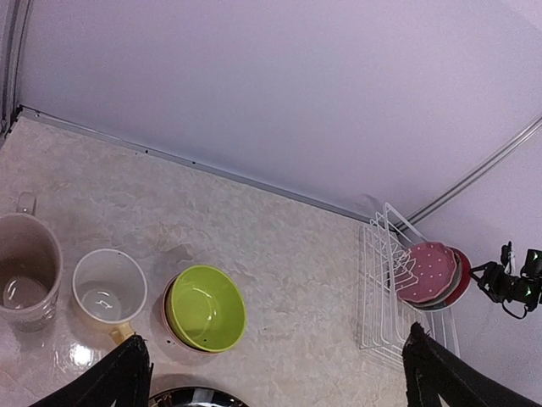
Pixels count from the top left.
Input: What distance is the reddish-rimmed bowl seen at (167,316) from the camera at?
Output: Roughly 32.0 cm.
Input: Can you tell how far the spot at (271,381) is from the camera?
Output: Roughly 41.2 cm.
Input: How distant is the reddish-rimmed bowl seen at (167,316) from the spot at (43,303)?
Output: Roughly 15.8 cm.
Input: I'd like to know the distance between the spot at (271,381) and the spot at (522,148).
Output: Roughly 98.6 cm.
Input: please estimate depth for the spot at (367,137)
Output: Roughly 64.7 cm.
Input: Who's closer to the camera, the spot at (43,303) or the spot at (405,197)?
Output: The spot at (43,303).
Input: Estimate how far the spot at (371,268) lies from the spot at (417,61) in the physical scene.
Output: Roughly 52.8 cm.
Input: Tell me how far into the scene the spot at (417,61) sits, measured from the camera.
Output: Roughly 48.9 cm.
